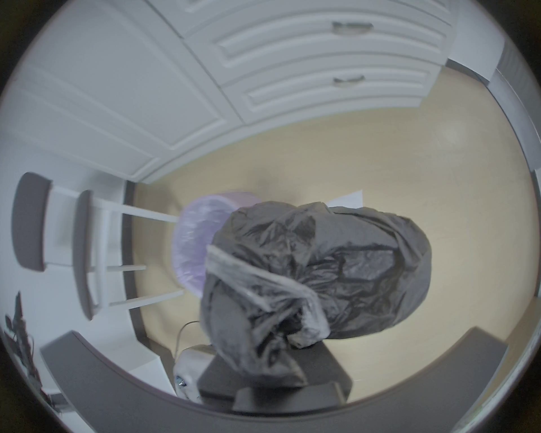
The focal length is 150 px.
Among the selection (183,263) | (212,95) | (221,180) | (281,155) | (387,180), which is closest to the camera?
(183,263)

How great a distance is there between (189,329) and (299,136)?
1.008 metres

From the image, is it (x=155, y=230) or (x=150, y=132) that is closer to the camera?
(x=150, y=132)

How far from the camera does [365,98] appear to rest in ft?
1.295

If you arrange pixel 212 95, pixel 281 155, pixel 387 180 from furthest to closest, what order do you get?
pixel 281 155 > pixel 387 180 > pixel 212 95

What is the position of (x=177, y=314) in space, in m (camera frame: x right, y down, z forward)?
(-0.476, 0.497, 0.587)

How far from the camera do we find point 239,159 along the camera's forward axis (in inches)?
23.37

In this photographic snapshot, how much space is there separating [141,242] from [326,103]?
1245 mm

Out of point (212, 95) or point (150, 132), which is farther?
point (150, 132)

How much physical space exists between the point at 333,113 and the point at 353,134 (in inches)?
5.04

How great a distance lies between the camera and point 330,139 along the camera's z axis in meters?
0.487

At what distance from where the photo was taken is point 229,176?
1.951ft

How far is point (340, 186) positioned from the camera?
1.492 feet

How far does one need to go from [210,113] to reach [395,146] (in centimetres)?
68.4

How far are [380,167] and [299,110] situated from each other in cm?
36.1

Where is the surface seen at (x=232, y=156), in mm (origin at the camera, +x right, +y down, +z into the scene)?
(-167, -270, 608)

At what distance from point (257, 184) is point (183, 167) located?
48.0cm

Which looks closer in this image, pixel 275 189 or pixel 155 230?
pixel 275 189

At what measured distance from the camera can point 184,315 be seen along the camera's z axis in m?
0.571

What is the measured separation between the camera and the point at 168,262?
0.645 metres

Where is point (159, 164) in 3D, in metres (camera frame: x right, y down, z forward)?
(-0.587, -0.278, 0.632)

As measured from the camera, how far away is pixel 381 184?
1.351 feet

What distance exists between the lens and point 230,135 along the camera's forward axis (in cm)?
57.0
